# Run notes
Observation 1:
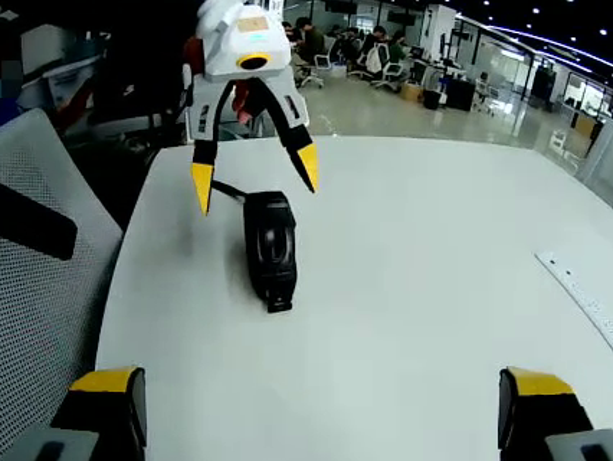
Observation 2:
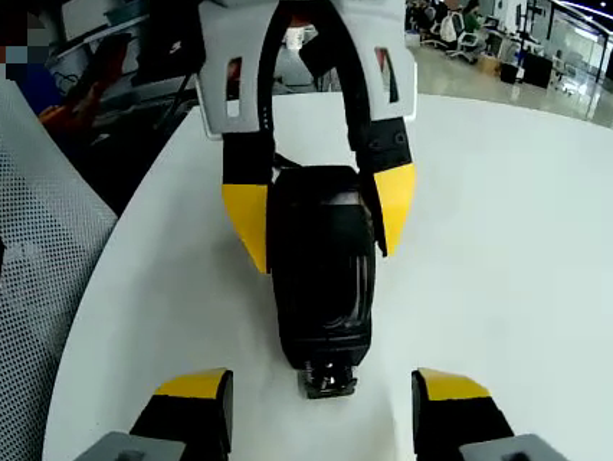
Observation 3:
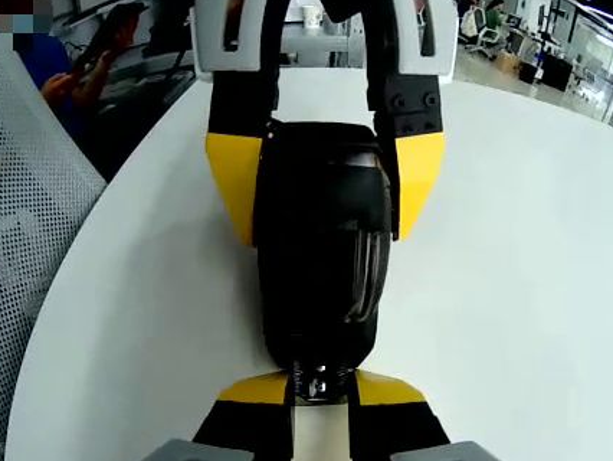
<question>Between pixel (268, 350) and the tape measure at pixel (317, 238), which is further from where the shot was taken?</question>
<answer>pixel (268, 350)</answer>
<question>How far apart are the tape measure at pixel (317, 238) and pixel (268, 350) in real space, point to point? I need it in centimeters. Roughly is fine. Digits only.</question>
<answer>7</answer>
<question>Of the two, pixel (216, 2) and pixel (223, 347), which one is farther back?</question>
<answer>pixel (223, 347)</answer>
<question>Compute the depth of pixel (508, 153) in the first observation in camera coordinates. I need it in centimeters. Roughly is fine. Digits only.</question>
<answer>76</answer>
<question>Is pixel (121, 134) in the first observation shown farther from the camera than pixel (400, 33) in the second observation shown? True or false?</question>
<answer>True.</answer>
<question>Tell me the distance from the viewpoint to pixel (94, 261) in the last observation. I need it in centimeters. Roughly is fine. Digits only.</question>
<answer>17</answer>
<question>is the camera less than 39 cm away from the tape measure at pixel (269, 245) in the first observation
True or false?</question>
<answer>True.</answer>
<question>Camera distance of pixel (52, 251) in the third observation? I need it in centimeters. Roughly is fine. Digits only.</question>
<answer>18</answer>
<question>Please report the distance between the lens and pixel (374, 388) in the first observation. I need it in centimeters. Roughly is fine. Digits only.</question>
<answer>22</answer>
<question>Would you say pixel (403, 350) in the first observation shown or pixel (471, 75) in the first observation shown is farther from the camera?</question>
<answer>pixel (471, 75) in the first observation shown</answer>
